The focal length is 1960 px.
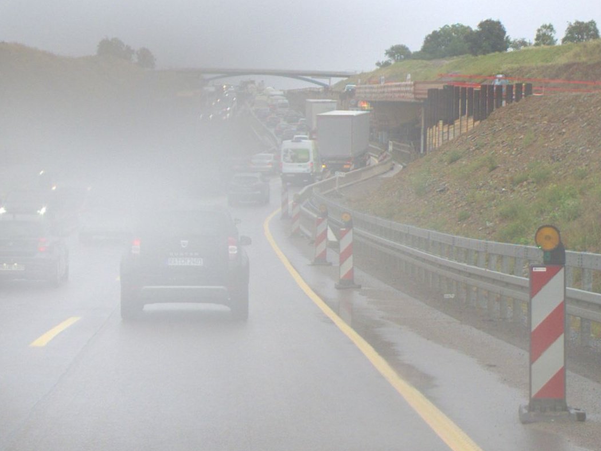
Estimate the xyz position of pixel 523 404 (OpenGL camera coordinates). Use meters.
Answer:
(1.71, -1.36, -15.03)

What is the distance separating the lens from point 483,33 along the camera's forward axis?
1500 centimetres

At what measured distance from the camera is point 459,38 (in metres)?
15.2

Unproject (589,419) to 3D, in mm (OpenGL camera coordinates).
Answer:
(2195, -1467, -14945)

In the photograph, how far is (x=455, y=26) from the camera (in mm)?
15028

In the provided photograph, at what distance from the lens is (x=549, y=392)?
14.9 meters

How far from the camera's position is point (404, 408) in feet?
49.6

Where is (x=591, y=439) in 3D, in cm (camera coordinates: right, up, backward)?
(219, -160, -1478)

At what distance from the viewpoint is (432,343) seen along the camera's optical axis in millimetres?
15139

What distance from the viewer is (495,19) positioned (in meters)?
15.0

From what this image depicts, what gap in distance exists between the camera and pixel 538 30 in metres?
15.0

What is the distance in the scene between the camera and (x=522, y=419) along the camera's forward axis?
15.0 metres
